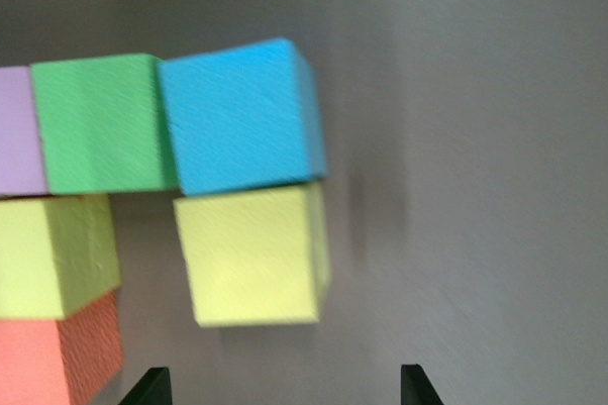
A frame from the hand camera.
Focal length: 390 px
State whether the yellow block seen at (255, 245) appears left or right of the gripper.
Should be left.
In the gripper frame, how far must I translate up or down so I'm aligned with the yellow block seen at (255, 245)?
In the gripper's frame, the vertical correction needed to align with the yellow block seen at (255, 245) is 5.0cm up.
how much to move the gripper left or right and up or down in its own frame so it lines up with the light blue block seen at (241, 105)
It's 1.9cm to the left and 11.1cm up in the gripper's frame.
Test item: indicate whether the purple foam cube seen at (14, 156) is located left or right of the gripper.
I'm going with left.
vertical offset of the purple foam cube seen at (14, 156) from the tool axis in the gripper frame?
For the arm to point straight at the purple foam cube seen at (14, 156), its up/down shift in the gripper's own frame is 9.1cm up.
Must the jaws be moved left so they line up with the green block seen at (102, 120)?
Yep
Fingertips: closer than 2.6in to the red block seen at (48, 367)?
Nope
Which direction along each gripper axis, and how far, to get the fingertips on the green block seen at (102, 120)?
Using the gripper's own axes, the move from the fingertips to the green block seen at (102, 120) is 8.4cm to the left, 10.6cm up and 2.5cm forward.
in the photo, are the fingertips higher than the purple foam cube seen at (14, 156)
Nope.
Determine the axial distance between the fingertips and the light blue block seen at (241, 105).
About 1.5cm, forward only.
